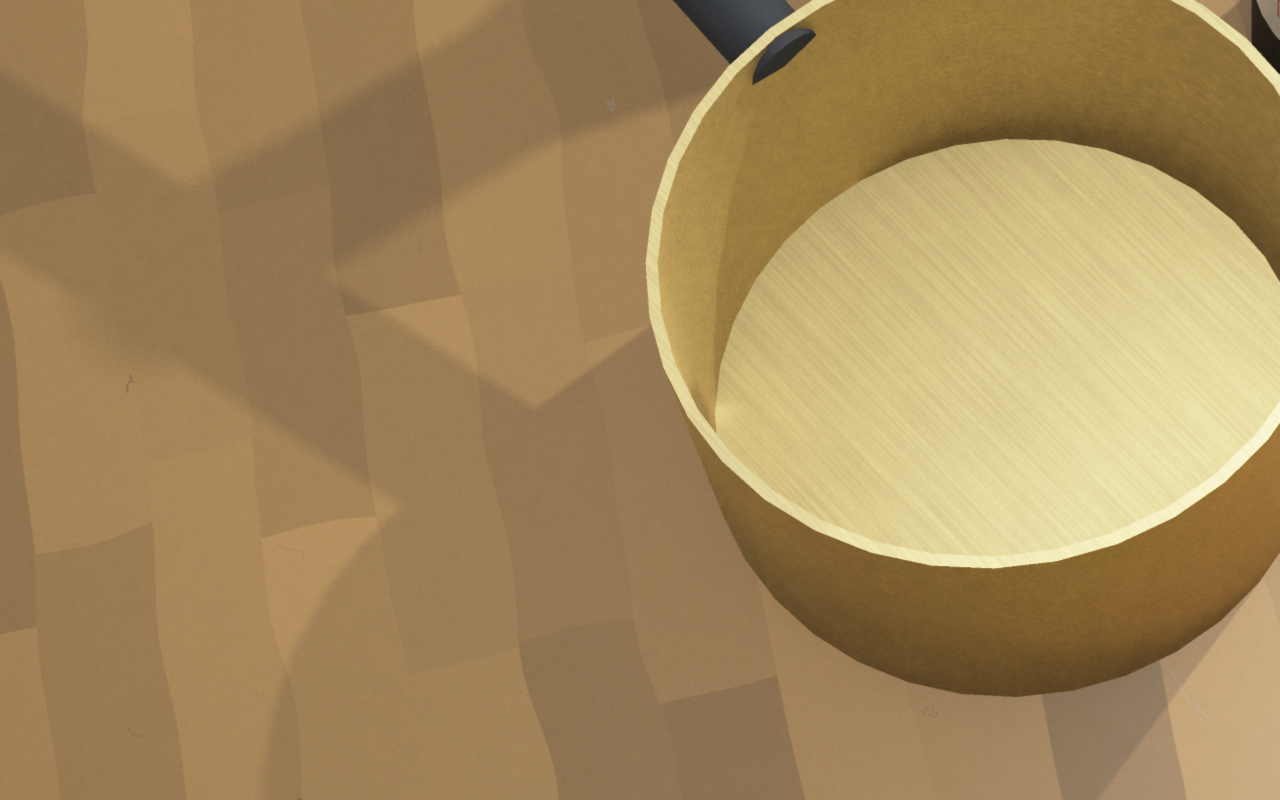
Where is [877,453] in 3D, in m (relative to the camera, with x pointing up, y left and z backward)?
(-0.014, -0.063, -1.009)

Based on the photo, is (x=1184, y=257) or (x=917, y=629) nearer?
(x=917, y=629)

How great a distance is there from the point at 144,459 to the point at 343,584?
0.070 metres

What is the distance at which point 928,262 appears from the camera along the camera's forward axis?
1030 mm

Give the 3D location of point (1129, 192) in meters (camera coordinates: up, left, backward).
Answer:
(0.057, -0.133, -1.030)

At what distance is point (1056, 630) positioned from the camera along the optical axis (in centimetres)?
93.4

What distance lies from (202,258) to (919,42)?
218mm

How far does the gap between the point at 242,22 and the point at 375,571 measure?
0.181 m

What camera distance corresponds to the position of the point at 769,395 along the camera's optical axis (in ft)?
3.348

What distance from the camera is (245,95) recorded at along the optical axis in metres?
1.089

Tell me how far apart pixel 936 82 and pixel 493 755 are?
21.5cm

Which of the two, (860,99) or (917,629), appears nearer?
(917,629)

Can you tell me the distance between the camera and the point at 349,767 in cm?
99.8

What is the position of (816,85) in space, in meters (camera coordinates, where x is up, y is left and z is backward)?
(0.082, -0.046, -0.991)

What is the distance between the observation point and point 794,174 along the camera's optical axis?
101.8 cm

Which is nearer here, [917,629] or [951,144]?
[917,629]

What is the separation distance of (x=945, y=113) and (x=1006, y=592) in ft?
0.567

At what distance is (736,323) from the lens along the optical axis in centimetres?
103.1

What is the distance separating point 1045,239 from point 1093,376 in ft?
0.142

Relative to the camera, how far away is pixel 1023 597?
0.911 meters

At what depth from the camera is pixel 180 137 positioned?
1.087 metres
